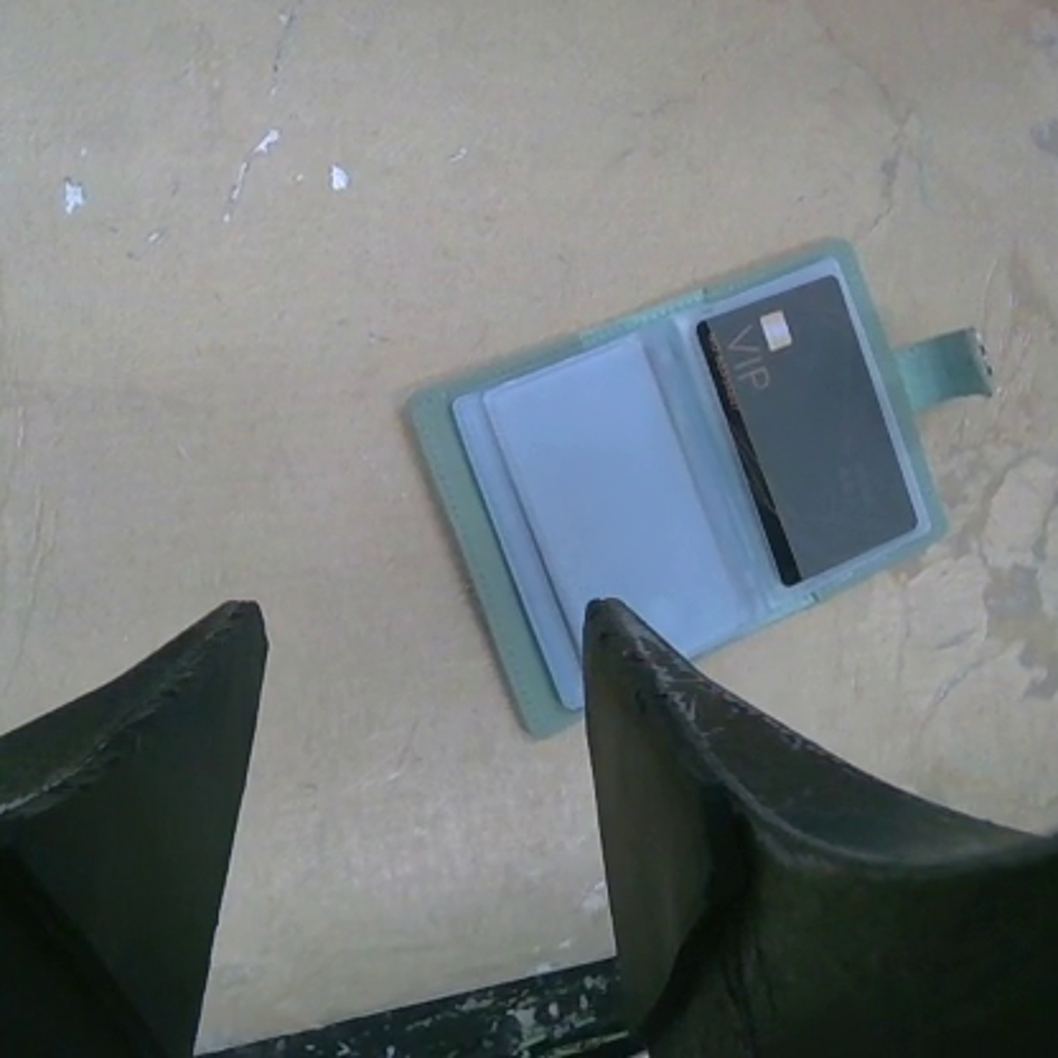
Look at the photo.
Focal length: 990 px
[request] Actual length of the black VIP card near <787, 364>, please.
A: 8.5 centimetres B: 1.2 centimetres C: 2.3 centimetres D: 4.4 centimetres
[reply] A
